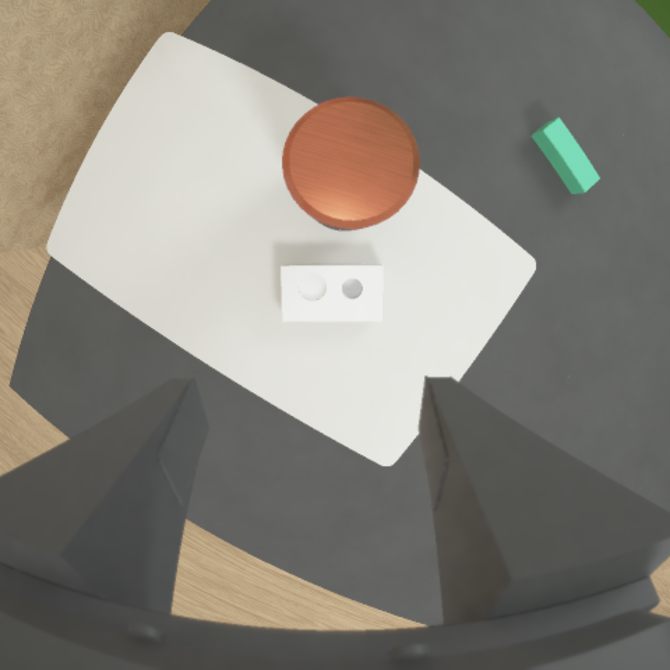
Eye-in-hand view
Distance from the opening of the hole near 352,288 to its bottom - 1.1 centimetres
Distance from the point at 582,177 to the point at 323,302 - 23.6 centimetres
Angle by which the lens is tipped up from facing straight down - 14 degrees
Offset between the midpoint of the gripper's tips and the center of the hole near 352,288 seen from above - 1.9 centimetres
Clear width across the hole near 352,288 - 1.6 centimetres
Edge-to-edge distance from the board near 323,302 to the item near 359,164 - 2.5 centimetres
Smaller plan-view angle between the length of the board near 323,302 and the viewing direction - 90 degrees
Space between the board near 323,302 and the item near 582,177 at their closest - 17.2 centimetres
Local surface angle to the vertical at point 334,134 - 90 degrees
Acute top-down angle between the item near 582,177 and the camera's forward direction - 42 degrees
